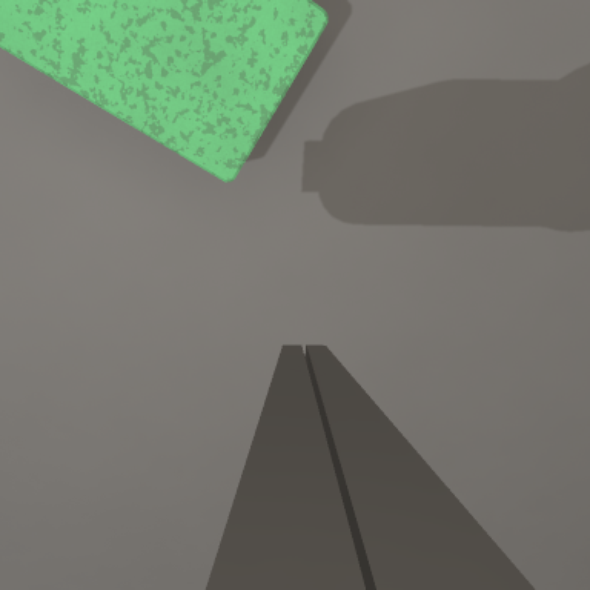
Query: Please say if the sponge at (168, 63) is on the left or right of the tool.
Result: Confirmed: left.
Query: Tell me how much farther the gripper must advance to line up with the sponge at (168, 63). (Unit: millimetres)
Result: 82 mm along the approach axis.
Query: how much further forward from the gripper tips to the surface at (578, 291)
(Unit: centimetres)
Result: The surface at (578, 291): 11.0 cm.
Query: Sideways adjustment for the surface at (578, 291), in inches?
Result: Roughly 5.5 in right for the surface at (578, 291).
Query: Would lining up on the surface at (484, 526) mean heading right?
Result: Yes
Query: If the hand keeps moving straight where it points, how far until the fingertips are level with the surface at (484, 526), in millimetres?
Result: Something like 109 mm.
